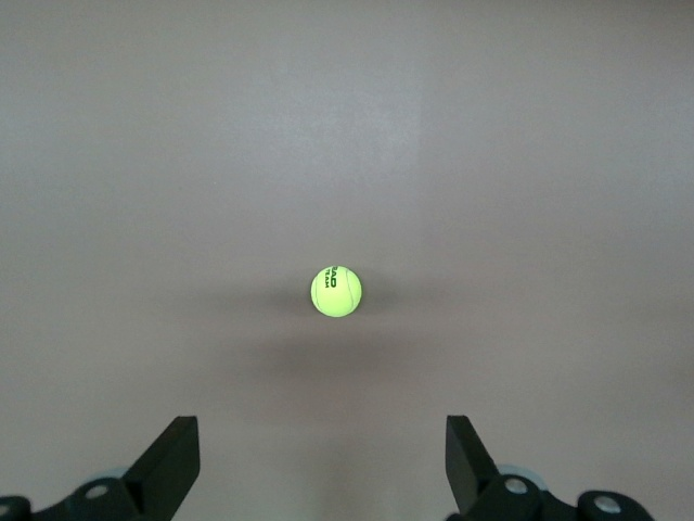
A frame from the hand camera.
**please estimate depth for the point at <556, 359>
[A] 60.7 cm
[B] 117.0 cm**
[A]

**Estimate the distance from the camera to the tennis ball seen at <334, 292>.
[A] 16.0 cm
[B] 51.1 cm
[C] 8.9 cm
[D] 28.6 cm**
[B]

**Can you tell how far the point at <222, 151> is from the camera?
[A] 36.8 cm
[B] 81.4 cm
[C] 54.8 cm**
[C]

